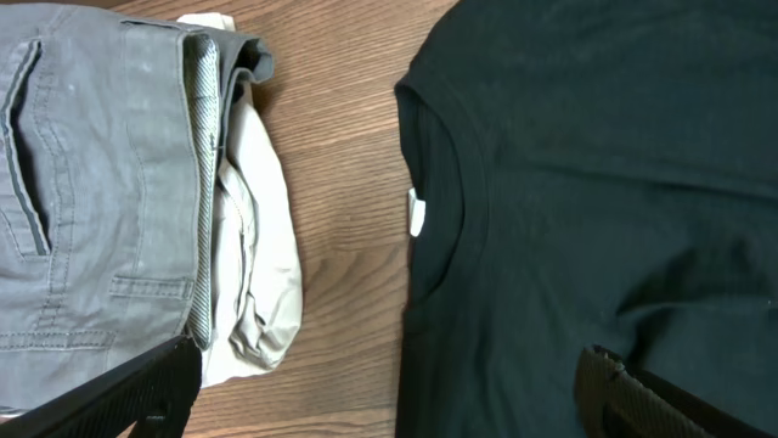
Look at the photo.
how far away is the small white label from the gripper's fingertips in x, y and z? use mm and camera axes x right, y down, z forward, measuring from the fingertips. (21, -44, 205)
